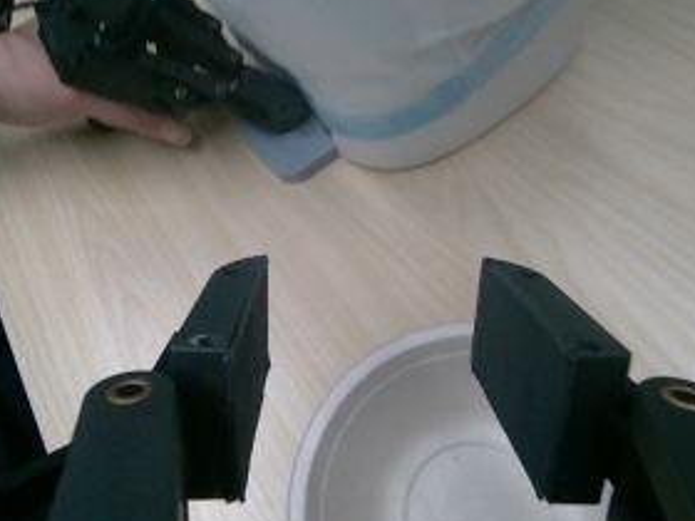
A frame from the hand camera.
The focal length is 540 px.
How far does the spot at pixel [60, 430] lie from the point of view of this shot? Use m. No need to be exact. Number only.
0.26
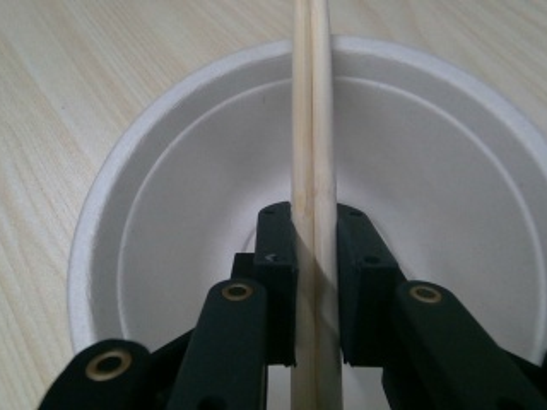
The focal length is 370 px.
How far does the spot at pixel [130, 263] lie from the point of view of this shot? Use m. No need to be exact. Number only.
0.11
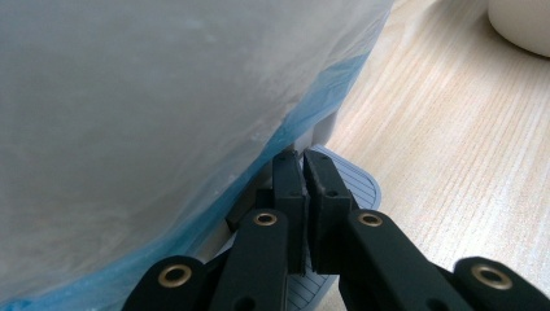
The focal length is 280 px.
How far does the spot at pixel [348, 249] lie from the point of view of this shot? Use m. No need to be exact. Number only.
0.07
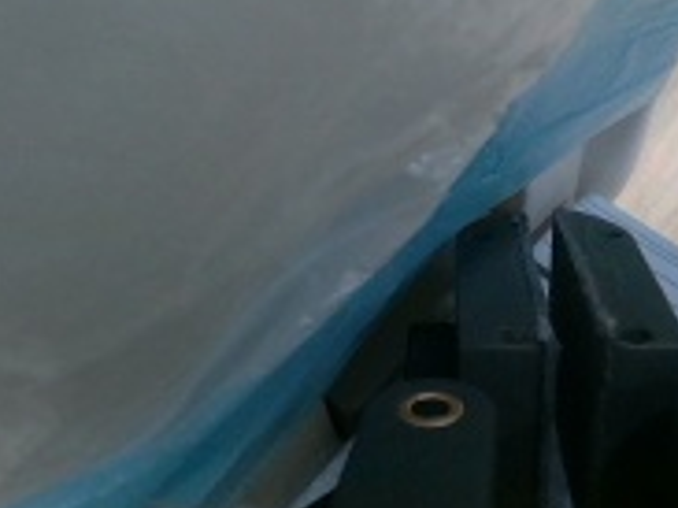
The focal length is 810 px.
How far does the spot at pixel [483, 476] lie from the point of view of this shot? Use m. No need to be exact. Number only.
0.06
